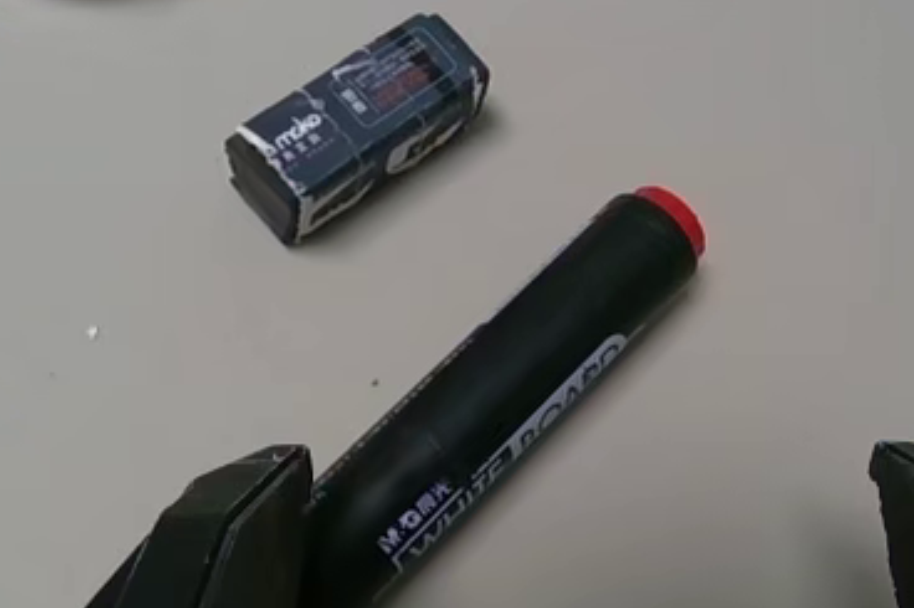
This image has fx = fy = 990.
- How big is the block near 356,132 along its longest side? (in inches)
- 1.8in
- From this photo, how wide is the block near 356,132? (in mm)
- 19mm
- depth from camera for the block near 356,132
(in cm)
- 15.4cm
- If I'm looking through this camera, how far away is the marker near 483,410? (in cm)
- 14.3cm
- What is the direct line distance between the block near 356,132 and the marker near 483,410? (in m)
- 0.049m
